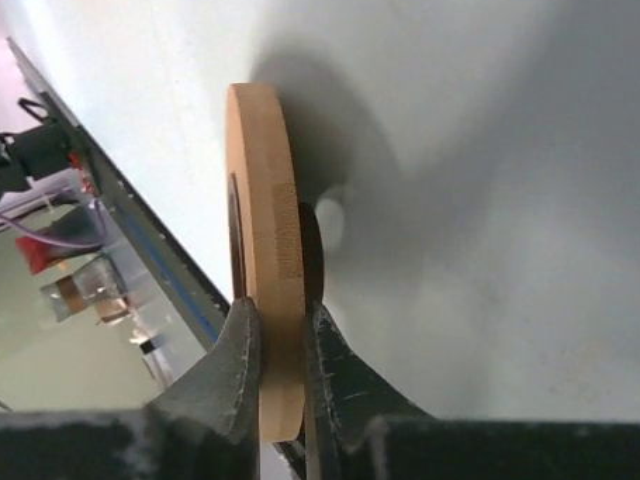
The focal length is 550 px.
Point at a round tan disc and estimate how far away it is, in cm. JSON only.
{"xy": [265, 228], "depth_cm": 14.3}
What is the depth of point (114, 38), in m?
0.342
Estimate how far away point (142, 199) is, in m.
0.524
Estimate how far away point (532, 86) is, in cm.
10.6
